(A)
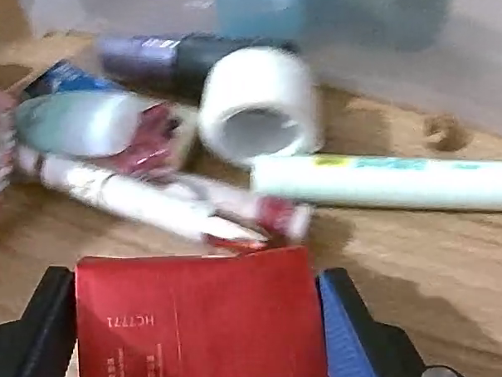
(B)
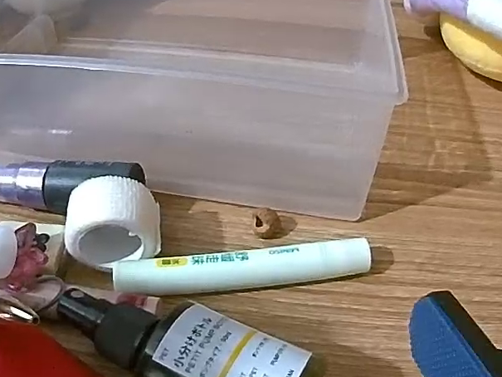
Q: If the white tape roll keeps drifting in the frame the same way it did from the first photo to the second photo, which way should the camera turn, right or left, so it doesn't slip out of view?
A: left
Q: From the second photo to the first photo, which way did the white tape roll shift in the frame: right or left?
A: right
